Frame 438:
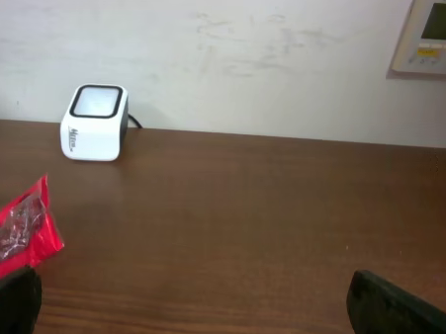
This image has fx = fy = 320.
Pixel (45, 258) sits 12.1in from the camera.
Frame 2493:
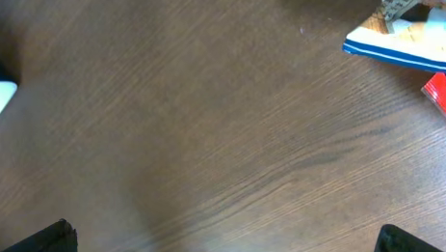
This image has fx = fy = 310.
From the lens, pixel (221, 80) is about 12.0in away.
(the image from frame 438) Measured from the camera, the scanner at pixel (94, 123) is 18.2in away.
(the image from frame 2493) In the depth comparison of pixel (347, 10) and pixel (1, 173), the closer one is pixel (347, 10).
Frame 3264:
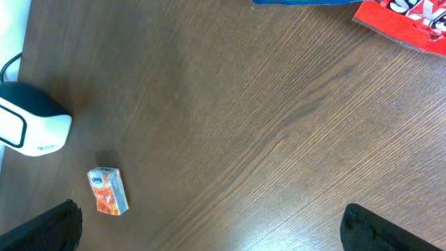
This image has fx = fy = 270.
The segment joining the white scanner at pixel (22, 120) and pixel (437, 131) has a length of 20.3in.
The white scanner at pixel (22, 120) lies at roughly 15.5in from the camera.
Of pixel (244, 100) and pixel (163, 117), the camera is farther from pixel (163, 117).
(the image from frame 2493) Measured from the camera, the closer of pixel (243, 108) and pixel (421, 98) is pixel (421, 98).
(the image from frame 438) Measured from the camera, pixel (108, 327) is 10.0in away.
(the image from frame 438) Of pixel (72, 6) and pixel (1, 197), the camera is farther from pixel (72, 6).
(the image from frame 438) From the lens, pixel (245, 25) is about 20.9in away.
